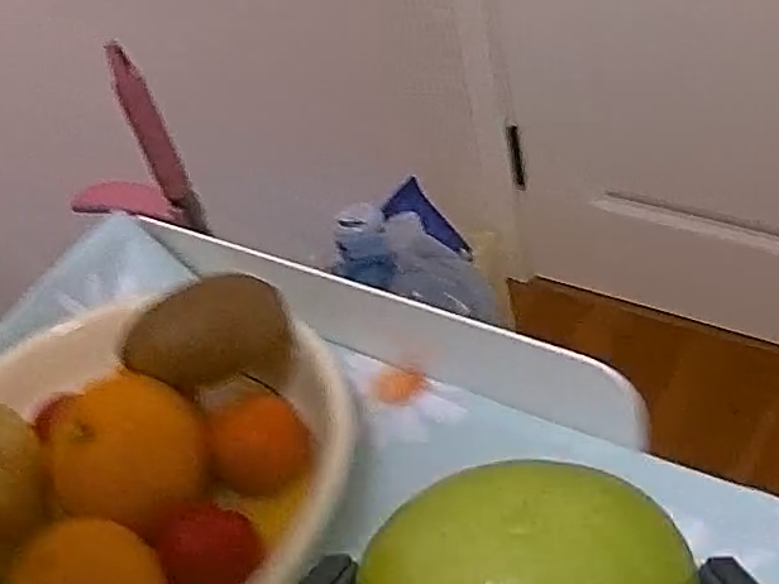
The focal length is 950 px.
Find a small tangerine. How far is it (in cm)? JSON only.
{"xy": [259, 443], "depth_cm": 32.3}
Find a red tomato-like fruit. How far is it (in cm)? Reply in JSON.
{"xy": [209, 544], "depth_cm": 29.2}
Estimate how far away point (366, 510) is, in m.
0.33
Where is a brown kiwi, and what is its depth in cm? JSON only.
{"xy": [215, 331], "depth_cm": 32.6}
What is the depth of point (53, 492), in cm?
30.3
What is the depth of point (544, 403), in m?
0.35
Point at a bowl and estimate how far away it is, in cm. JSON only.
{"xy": [329, 398], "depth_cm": 32.8}
